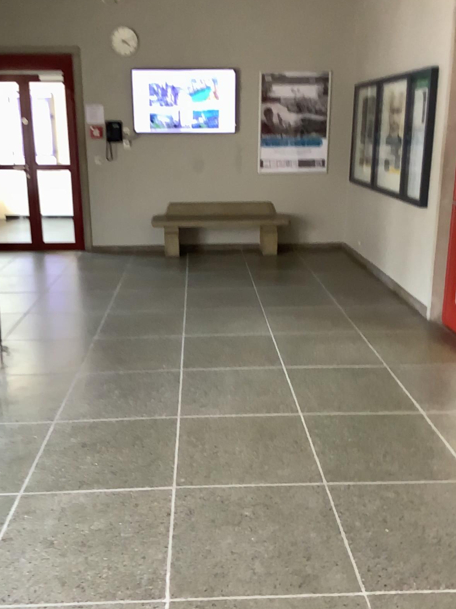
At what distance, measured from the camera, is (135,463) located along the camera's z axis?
118 inches

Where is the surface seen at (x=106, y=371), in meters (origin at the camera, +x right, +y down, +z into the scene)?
(-0.80, 0.44, 4.07)

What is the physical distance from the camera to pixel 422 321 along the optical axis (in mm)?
5020

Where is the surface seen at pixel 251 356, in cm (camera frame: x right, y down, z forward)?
(16, 36, 430)

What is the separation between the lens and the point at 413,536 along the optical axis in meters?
2.48

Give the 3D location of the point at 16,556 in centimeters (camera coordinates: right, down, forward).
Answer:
(-80, 96, 236)

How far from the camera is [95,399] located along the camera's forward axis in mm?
3653

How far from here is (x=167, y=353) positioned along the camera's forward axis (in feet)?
14.3

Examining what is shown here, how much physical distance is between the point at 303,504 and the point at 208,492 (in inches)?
16.7

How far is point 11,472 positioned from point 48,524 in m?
0.47

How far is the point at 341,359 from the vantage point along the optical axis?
4263 millimetres

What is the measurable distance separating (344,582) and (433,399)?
66.6 inches

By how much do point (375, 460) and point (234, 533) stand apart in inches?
34.7

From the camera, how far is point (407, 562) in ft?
7.68

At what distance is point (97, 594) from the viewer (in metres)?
2.18

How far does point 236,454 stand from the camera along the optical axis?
10.1 feet
